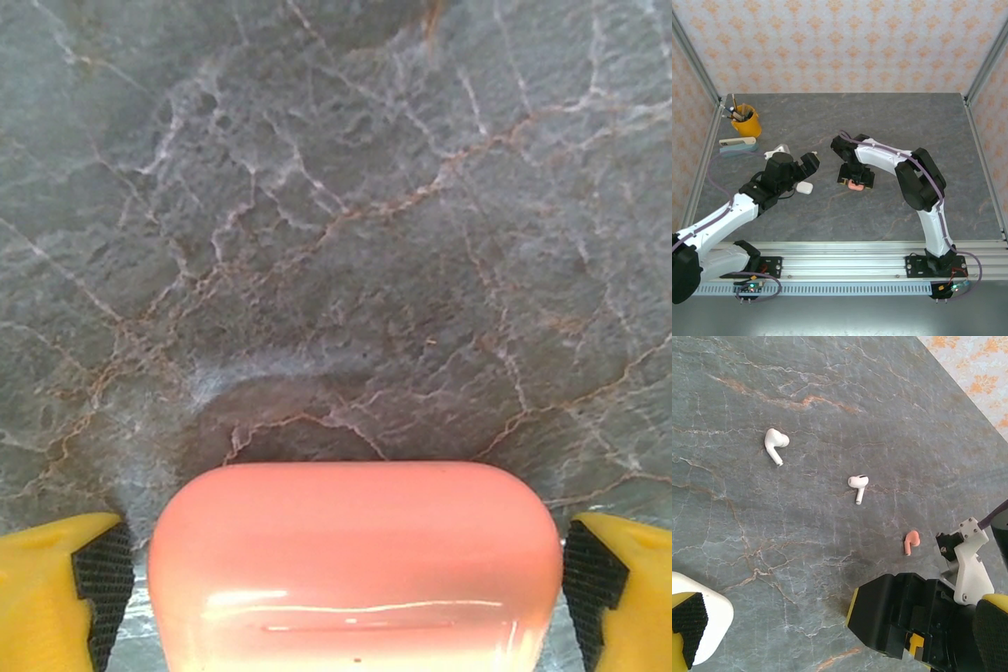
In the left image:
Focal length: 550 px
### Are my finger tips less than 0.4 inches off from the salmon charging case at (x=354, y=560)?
no

